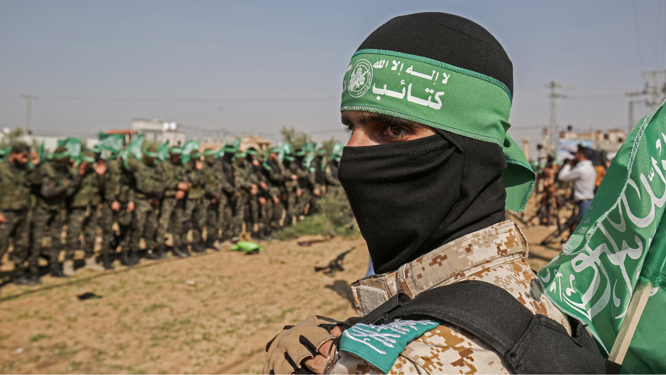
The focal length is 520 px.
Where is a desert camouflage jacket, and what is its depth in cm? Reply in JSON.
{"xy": [449, 269], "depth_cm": 63.7}
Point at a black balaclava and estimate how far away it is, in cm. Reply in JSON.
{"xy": [432, 165], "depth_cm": 67.7}
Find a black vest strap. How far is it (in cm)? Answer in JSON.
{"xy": [502, 328], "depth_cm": 53.3}
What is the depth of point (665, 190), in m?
0.63
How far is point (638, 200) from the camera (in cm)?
63.4
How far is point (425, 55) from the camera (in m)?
0.69
